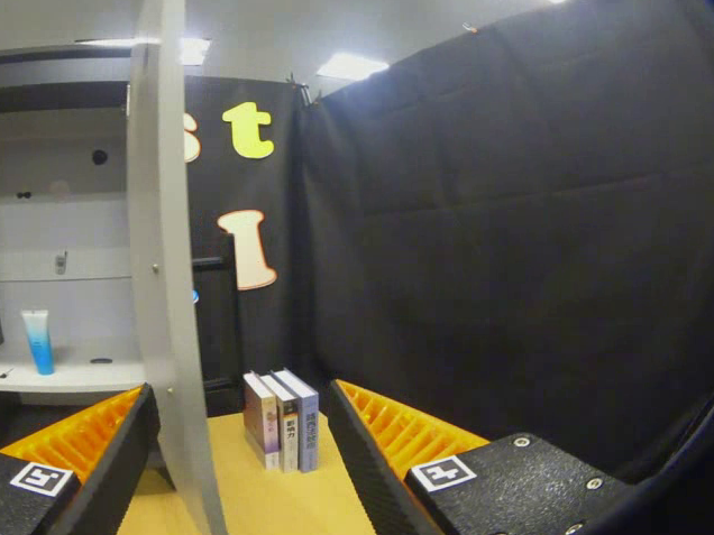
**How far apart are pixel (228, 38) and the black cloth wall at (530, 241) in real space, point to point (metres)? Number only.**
2.843

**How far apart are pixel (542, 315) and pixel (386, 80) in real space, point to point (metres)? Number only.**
0.939

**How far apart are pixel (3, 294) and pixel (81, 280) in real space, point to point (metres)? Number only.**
0.189

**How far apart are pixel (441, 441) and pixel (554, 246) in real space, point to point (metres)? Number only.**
0.835

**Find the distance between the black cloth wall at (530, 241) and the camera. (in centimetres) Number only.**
84.1

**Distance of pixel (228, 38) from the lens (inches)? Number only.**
89.9

